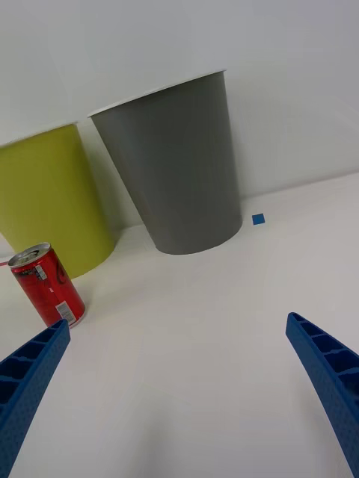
Depth reading at the small red can at (49, 287), in centimeters? Answer in JSON. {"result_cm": 34.2}
the gray bin at (180, 172), width
In centimeters, please. Answer in JSON. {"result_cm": 16.8}
Give me a length estimate for the small red can at (49, 287). In centimeters, please. Answer in JSON. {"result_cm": 11.3}
What distance separates the light green bin at (46, 198) from the camera, in centimeters? Answer in JSON. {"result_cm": 43.4}
How far is the gray bin at (180, 172) from where the picture was taken, in centimeters? Answer in JSON. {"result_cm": 38.9}
How far would I have to move to get from the light green bin at (46, 198) to the gray bin at (180, 172) in a straight line, in centimeters? Answer in JSON. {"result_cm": 20.5}
